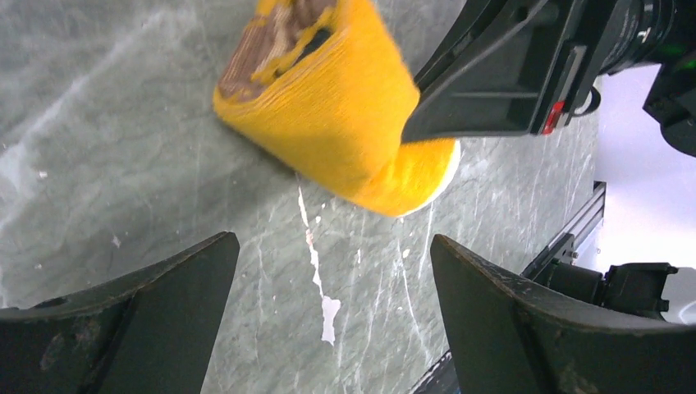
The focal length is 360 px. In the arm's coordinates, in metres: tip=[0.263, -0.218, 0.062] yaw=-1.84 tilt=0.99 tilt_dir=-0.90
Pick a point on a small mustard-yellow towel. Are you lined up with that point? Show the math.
Small mustard-yellow towel: at (315, 94)
Going straight down, the gripper lands at: (264, 219)
Offset right in the image ≈ -0.015 m (measured in the arm's xy plane; from this camera angle, the point appears right of the landing spot)
Offset up in the image ≈ 0.057 m
Image right, in the arm's axes = (cos(yaw), sin(yaw)) = (cos(-1.84), sin(-1.84)) = (-0.266, -0.964)
Image up, in the arm's axes = (-sin(yaw), cos(yaw)) = (0.964, -0.266)
Move = offset right × image right + offset up × image up = -0.015 × (-0.266, -0.964) + 0.057 × (0.964, -0.266) = (0.059, -0.001) m
Goal = tip + move = (0.263, -0.218) + (0.059, -0.001) = (0.322, -0.219) m
Distance to move = √(0.059² + (-0.001)²) = 0.059 m
Lined up (within 0.02 m)? 0.059 ≥ 0.02, so no
